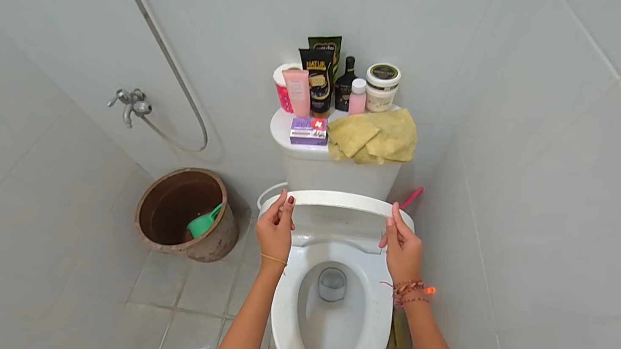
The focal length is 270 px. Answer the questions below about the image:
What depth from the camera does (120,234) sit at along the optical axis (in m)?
1.29

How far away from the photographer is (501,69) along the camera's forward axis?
56.3cm

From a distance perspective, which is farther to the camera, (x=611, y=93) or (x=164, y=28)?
(x=164, y=28)

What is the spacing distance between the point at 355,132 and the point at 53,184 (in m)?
1.13

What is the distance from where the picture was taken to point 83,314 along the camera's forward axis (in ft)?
3.69

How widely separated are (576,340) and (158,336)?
1451mm

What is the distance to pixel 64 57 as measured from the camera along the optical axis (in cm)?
88.4

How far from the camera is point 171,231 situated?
133.7cm

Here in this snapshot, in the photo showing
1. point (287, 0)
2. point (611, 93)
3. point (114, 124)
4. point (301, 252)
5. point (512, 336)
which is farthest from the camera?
point (114, 124)

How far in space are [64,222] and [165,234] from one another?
0.37 m

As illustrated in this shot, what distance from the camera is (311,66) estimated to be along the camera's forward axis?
23.81 inches

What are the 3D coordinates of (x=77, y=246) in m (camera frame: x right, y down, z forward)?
(-0.958, 0.295, 1.119)

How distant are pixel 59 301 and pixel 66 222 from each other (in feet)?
0.99

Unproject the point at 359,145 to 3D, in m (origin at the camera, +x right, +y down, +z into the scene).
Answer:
(0.116, -0.068, 0.645)

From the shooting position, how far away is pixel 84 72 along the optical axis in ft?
3.13

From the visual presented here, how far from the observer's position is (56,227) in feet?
3.39

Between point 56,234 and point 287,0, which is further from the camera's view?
point 56,234

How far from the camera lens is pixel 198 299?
4.386ft

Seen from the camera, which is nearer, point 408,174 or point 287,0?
point 287,0

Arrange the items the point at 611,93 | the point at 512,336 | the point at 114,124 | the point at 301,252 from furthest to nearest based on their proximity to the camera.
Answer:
the point at 114,124
the point at 301,252
the point at 512,336
the point at 611,93

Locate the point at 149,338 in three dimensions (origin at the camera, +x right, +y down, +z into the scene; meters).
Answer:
(-0.724, 0.737, 1.223)

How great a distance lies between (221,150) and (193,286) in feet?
2.38

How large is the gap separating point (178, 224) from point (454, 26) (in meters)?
1.38
